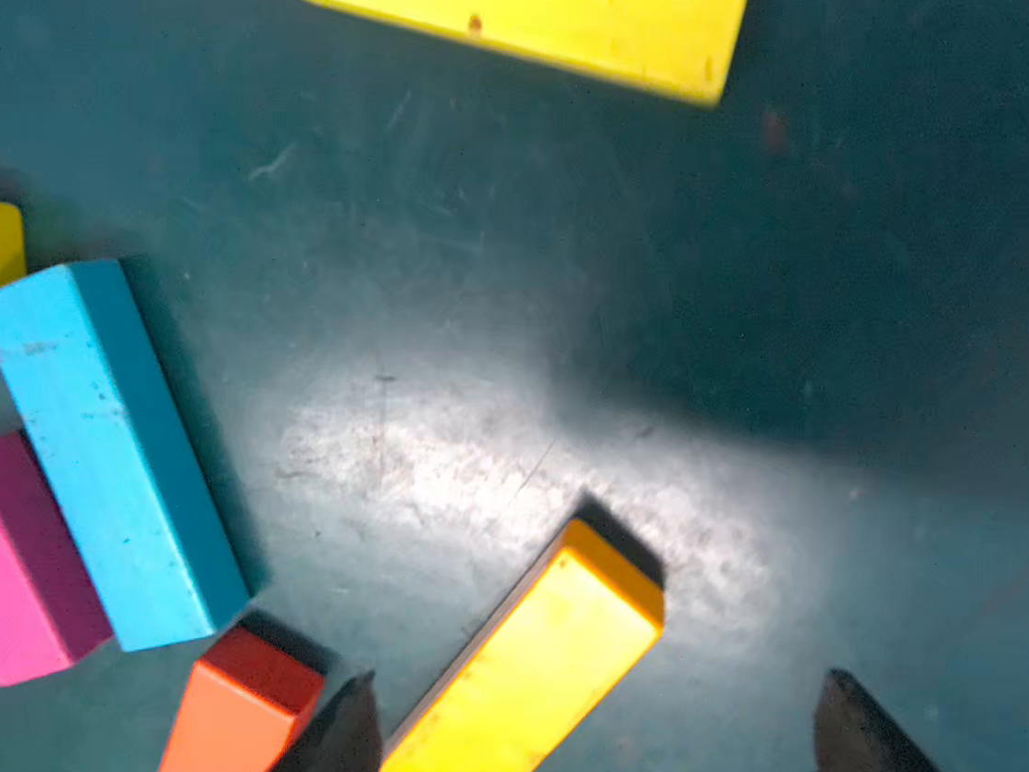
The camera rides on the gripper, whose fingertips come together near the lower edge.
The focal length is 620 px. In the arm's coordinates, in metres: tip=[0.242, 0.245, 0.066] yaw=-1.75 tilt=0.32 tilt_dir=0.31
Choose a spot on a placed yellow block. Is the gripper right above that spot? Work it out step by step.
Placed yellow block: at (567, 634)
Where the gripper would land: (615, 589)
Error right in the picture ≈ -0.010 m
Error up in the picture ≈ -0.011 m
Picture right, in the arm's axes = (cos(yaw), sin(yaw)) = (cos(-1.75), sin(-1.75)) = (-0.178, -0.984)
Picture up, in the arm's axes = (-sin(yaw), cos(yaw)) = (0.984, -0.178)
Move = error right × picture right + error up × picture up = -0.010 × (-0.178, -0.984) + (-0.011) × (0.984, -0.178) = (-0.009, 0.012) m
Goal = tip + move = (0.242, 0.245) + (-0.009, 0.012) = (0.233, 0.257) m
Length of the move = √((-0.009)² + 0.012²) = 0.015 m
Lined up (within 0.02 m)? 0.015 < 0.02, so yes
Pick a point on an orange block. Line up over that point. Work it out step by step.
Orange block: at (253, 691)
Where the gripper would land: (615, 589)
Error right in the picture ≈ -0.092 m
Error up in the picture ≈ -0.036 m
Picture right, in the arm's axes = (cos(yaw), sin(yaw)) = (cos(-1.75), sin(-1.75)) = (-0.178, -0.984)
Picture up, in the arm's axes = (-sin(yaw), cos(yaw)) = (0.984, -0.178)
Move = error right × picture right + error up × picture up = -0.092 × (-0.178, -0.984) + (-0.036) × (0.984, -0.178) = (-0.019, 0.097) m
Goal = tip + move = (0.242, 0.245) + (-0.019, 0.097) = (0.223, 0.342) m
Length of the move = √((-0.019)² + 0.097²) = 0.099 m
Lined up before moving (within 0.02 m)? 0.099 ≥ 0.02, so no
